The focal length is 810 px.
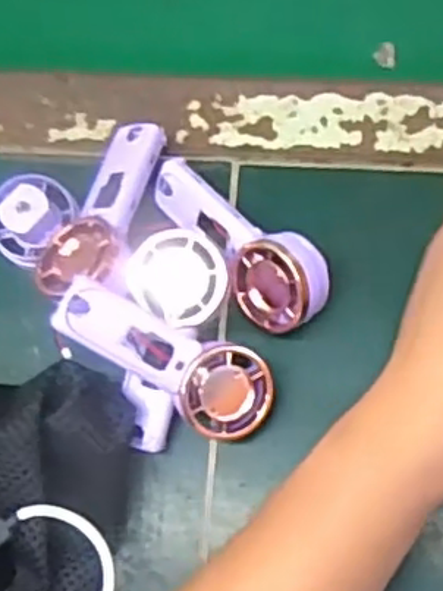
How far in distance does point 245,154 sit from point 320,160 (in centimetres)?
3.5

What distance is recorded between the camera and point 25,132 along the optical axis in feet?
1.380

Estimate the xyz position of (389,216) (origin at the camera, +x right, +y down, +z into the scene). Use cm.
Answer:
(7.7, -3.5, 38.0)

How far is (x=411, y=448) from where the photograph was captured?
28.3 centimetres

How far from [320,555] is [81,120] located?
0.805 feet

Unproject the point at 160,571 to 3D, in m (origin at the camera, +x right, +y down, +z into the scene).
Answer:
(-0.028, 0.122, 0.349)

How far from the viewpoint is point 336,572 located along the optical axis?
0.896 ft

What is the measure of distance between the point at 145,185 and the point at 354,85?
11.2cm

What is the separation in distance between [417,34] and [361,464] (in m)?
0.309

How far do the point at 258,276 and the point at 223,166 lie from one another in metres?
0.068

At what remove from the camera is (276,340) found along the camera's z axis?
1.210 feet

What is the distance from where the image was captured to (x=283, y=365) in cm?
36.6

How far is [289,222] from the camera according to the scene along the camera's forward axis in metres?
0.387

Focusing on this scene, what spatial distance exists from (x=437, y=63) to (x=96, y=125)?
222mm

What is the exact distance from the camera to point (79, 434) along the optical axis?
1.100 feet

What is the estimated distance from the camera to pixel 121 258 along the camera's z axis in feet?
1.172

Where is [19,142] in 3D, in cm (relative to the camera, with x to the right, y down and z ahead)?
(-9.5, -7.0, 42.0)

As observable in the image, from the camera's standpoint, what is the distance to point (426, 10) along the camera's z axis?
0.496m
